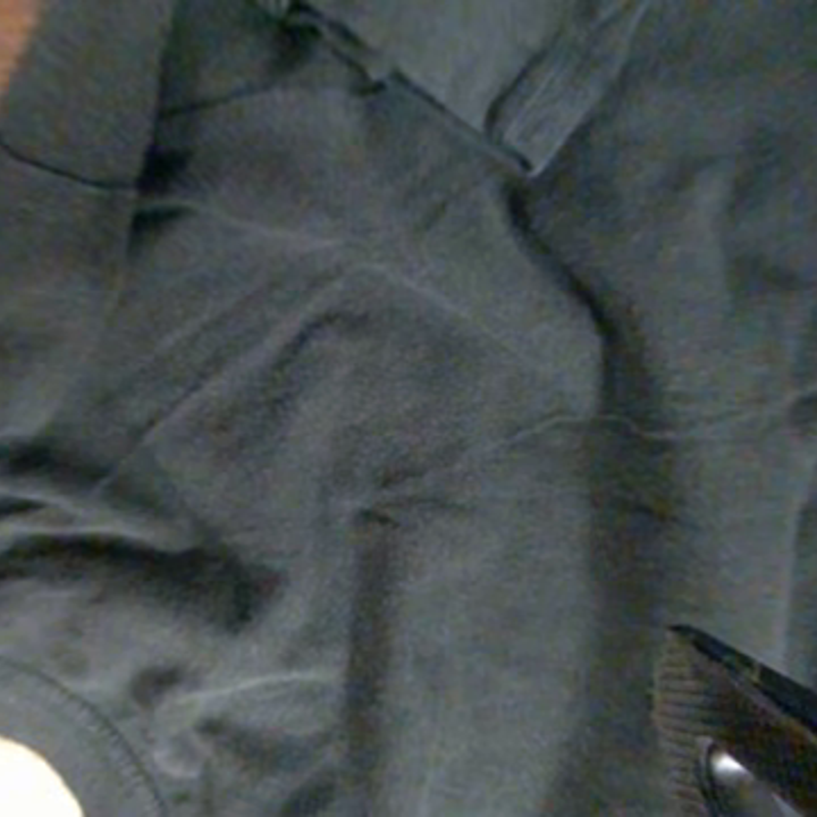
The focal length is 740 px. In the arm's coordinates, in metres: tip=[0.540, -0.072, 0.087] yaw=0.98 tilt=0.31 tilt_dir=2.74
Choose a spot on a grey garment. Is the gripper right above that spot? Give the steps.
Grey garment: at (407, 409)
Where the gripper would land: (319, 489)
Error right in the image ~ 0.021 m
Error up in the image ~ 0.020 m
Image right, in the arm's axes = (cos(yaw), sin(yaw)) = (cos(0.98), sin(0.98)) = (0.557, 0.830)
Image up, in the arm's axes = (-sin(yaw), cos(yaw)) = (-0.830, 0.557)
Move = error right * image right + error up * image up = 0.021 * (0.557, 0.830) + 0.020 * (-0.830, 0.557) = (-0.005, 0.029) m
New position = tip + move = (0.540, -0.072) + (-0.005, 0.029) = (0.535, -0.043) m
Distance to move = sqrt((-0.005)**2 + 0.029**2) = 0.029 m
Lined up (within 0.02 m)? 0.029 >= 0.02, so no
